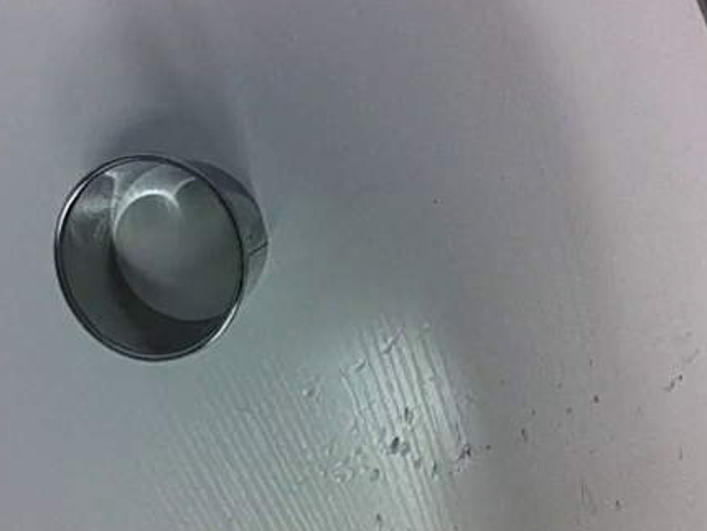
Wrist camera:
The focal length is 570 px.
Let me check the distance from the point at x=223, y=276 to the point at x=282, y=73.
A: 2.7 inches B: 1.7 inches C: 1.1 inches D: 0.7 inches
A
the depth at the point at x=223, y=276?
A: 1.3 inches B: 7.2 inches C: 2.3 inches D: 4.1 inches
B
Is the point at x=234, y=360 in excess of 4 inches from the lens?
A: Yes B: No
A
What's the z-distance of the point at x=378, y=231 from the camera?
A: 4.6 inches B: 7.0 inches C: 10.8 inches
B
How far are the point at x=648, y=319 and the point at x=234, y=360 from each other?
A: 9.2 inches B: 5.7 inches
B
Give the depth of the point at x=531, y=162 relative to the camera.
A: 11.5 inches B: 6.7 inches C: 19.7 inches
B
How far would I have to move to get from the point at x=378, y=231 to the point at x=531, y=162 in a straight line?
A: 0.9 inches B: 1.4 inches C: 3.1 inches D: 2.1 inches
D
